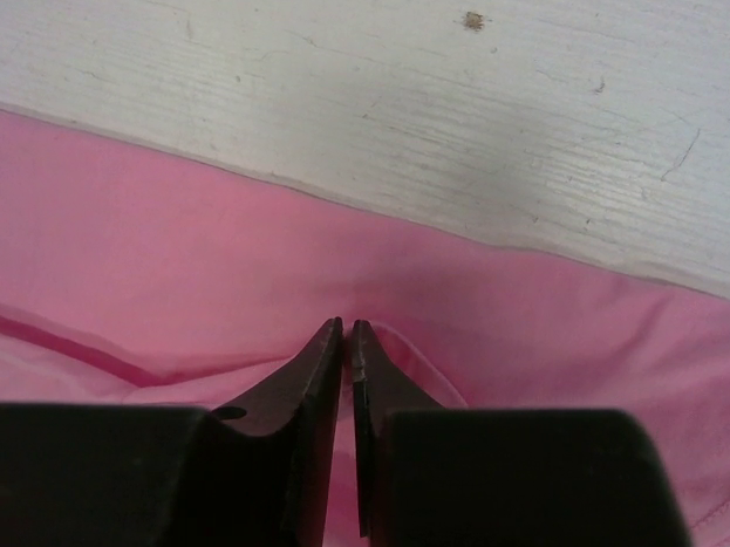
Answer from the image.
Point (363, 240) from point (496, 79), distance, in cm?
The distance is about 6.9 cm.
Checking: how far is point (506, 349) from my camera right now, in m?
About 0.157 m from the camera.
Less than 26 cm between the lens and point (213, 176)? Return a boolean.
True
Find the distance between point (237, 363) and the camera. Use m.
That's 0.188 m.
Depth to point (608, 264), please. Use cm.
Roughly 14.8 cm.
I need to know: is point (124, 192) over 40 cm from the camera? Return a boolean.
False
